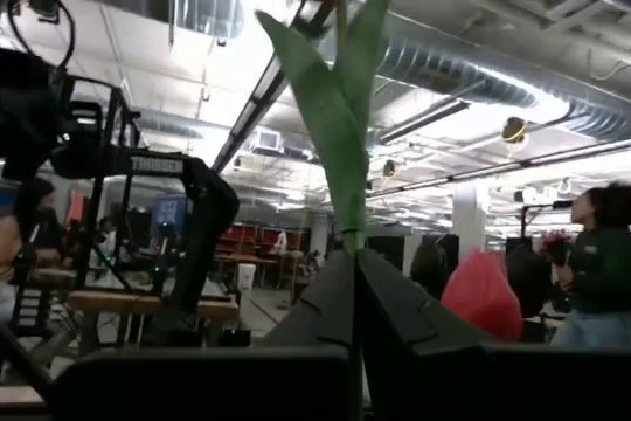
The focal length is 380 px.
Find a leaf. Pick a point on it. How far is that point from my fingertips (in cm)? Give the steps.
Where the fingertips would meet: at (344, 271), depth ≈ 10.9 cm
Leaf: at (360, 54), depth ≈ 12.6 cm
Ahead = object depth − fingertip depth = 12.6 − 10.9 = 1.7 cm
Right of the fingertips ≈ 0.7 cm
Down from the fingertips ≈ -7.0 cm
Distance = √(ahead² + right² + down²) = √(1.7² + 0.7² + (-7.0)²) = 7.2 cm
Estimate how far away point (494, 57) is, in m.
2.750
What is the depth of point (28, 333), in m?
1.754
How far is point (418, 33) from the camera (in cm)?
255.2
